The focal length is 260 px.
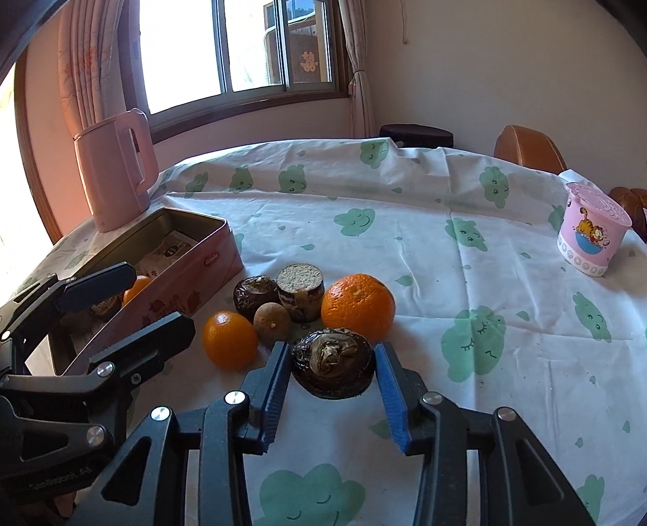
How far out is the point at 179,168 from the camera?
43.4 centimetres

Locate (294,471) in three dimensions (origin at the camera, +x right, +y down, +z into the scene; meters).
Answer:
(-0.016, 0.104, 0.098)

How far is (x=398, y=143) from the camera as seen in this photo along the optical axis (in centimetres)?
181.5

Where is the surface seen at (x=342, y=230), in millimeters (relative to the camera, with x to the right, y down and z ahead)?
(20, -35, 271)

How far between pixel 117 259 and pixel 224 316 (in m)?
0.208

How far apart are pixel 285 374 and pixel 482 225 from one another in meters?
0.277

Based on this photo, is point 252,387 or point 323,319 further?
point 323,319

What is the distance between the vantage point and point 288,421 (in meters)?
0.121

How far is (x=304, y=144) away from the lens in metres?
0.377

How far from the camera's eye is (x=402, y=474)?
0.298 feet

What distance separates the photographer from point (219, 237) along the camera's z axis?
0.202 metres

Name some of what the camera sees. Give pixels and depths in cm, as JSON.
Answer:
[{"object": "counter", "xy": [516, 370], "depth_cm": 12.3}, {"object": "dark wrinkled fruit", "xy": [333, 363], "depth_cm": 10.5}]

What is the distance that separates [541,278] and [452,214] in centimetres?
13.6

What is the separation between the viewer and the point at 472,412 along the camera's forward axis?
6.4 cm

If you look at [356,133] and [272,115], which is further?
[356,133]

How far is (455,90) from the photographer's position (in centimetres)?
163.5

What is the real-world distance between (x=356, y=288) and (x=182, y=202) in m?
0.363

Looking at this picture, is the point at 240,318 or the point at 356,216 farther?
the point at 356,216
